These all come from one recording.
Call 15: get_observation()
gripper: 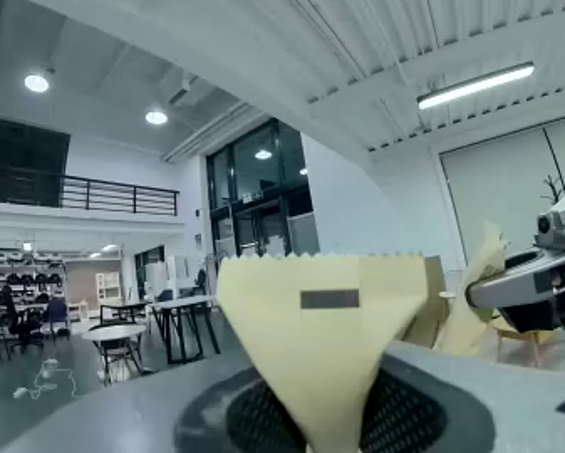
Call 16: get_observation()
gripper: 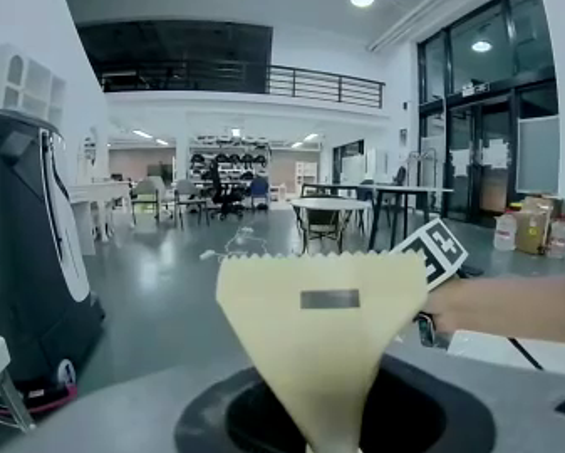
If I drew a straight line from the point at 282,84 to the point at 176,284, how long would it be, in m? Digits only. 5.8
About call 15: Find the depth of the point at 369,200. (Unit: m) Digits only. 4.2
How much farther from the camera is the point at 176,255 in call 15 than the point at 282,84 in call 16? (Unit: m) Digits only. 1.3
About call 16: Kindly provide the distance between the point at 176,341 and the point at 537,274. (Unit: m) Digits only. 3.1
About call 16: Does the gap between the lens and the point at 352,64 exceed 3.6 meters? yep
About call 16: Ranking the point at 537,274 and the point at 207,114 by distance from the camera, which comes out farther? point at 207,114
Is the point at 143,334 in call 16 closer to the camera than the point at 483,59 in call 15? yep
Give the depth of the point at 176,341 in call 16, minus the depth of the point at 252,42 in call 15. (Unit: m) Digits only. -0.4
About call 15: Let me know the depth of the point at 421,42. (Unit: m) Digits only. 1.6
